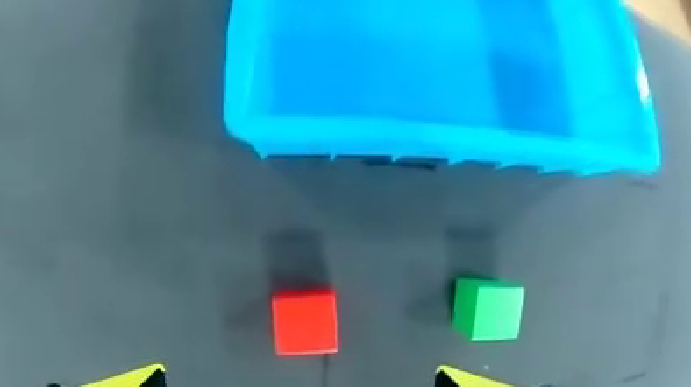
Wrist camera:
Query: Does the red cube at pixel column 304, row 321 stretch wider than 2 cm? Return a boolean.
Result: true
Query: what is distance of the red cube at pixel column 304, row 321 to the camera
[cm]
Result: 17.2 cm
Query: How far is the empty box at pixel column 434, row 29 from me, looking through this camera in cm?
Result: 19.2 cm
